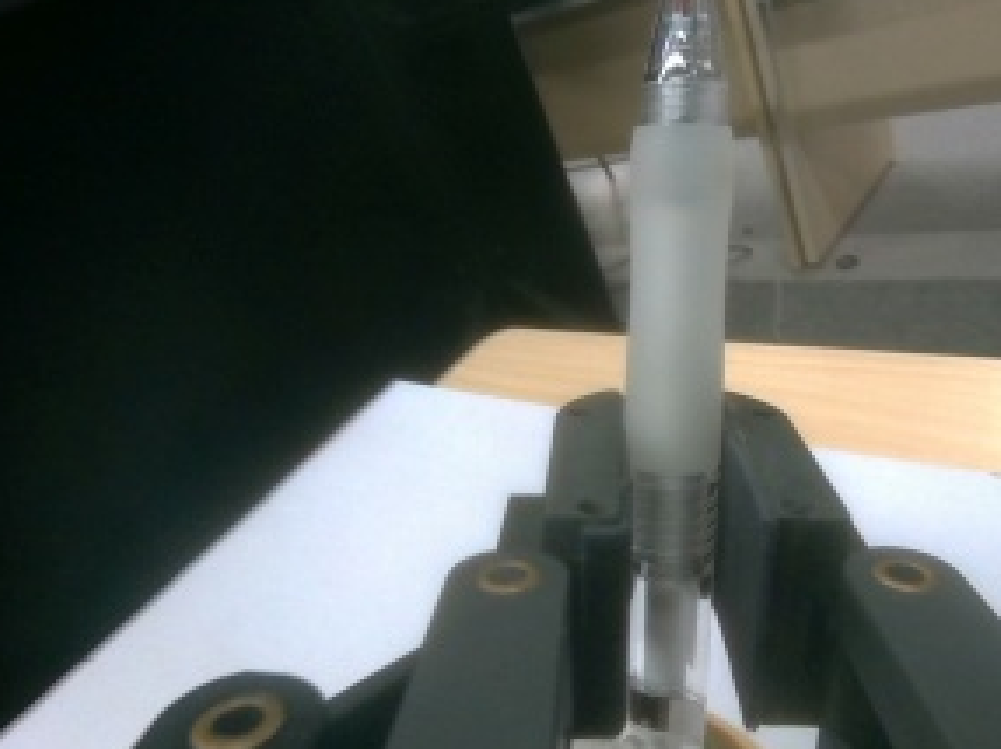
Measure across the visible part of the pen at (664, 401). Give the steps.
True size ≈ 1.1 cm
Edge pixels: (629, 401), (720, 403)
Size in the image = √((720 - 629)² + (403 - 401)²) = 91 px
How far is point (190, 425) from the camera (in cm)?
87.5
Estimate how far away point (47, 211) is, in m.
0.76
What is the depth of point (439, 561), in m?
0.38
